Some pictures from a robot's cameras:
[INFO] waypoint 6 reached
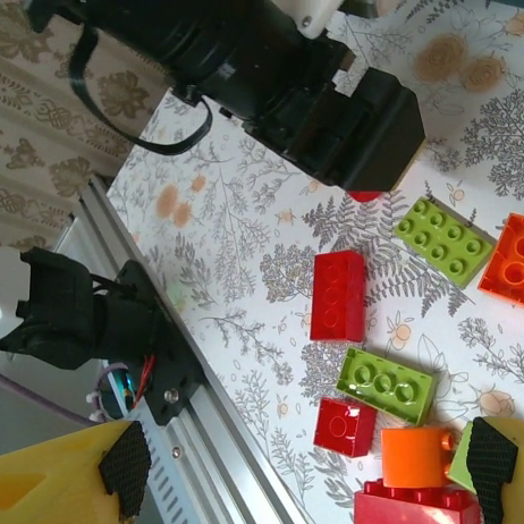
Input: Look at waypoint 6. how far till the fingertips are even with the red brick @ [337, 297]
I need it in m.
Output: 0.204 meters
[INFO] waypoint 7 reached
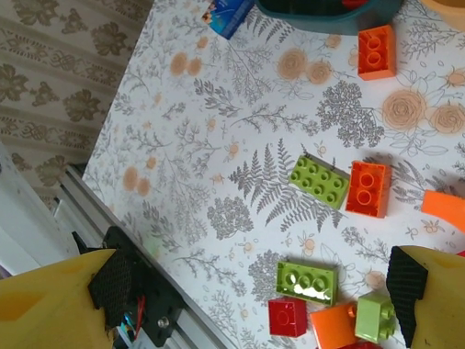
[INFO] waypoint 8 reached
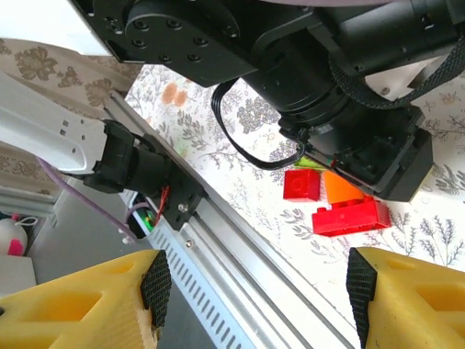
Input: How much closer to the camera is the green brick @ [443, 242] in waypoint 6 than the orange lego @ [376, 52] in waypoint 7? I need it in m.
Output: 0.065 meters
